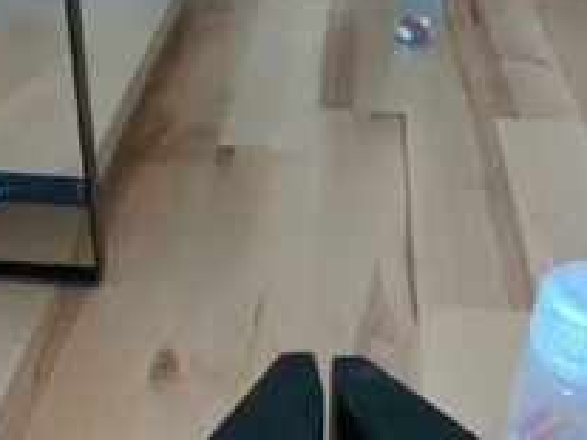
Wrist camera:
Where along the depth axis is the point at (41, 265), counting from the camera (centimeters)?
around 31.5 centimeters
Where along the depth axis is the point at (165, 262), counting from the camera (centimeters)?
around 31.8 centimeters
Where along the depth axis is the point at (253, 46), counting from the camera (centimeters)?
around 45.5 centimeters
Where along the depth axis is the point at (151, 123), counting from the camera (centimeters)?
around 39.7 centimeters
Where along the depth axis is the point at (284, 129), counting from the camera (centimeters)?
around 39.0 centimeters
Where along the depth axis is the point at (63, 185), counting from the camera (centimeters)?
around 31.1 centimeters
